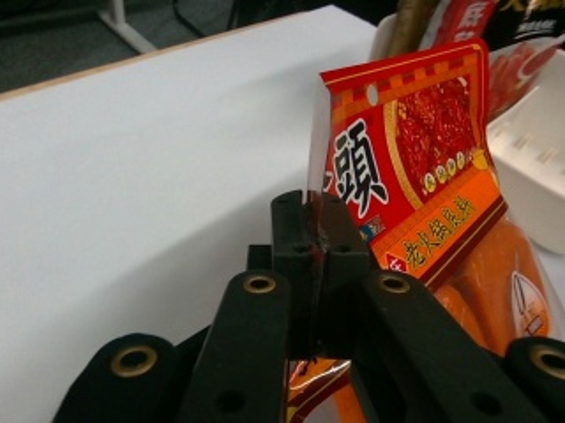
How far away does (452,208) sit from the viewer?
0.547ft

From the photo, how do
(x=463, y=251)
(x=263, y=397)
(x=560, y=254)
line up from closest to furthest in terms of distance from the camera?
1. (x=263, y=397)
2. (x=463, y=251)
3. (x=560, y=254)

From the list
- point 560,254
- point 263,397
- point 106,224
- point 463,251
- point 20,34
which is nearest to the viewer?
point 263,397

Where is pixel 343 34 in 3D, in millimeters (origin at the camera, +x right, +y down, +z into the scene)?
(79, -232, 502)

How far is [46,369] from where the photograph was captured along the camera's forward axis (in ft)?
0.598

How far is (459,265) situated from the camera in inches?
6.12

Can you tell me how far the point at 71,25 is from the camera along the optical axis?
1605 millimetres

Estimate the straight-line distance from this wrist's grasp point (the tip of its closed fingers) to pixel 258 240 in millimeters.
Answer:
147

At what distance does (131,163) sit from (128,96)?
0.285 feet

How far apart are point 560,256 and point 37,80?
1.577m

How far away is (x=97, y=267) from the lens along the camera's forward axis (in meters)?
0.223

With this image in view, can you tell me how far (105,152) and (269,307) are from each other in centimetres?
26.3

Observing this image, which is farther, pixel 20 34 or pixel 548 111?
pixel 20 34

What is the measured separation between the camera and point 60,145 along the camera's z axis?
0.280 meters

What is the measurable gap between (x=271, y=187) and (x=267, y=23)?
0.949 feet

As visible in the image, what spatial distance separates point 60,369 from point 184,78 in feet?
0.912

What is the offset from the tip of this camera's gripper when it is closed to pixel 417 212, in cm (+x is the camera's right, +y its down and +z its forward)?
(4.7, -0.7, 3.7)

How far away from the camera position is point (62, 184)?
257 mm

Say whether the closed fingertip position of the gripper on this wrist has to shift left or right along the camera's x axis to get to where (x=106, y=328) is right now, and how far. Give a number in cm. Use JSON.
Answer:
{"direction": "left", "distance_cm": 10.0}

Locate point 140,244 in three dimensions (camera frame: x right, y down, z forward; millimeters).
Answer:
(-90, 21, 240)

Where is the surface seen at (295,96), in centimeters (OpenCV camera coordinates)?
(1.3, -11.6, 38.5)

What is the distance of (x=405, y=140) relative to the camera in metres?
0.146

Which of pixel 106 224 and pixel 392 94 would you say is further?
pixel 106 224

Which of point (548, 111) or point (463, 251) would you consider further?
point (548, 111)

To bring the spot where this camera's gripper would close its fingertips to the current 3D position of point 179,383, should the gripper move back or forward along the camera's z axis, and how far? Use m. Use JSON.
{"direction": "back", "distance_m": 0.058}

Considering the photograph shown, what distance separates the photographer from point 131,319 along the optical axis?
0.679 feet

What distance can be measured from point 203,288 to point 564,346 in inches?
7.61
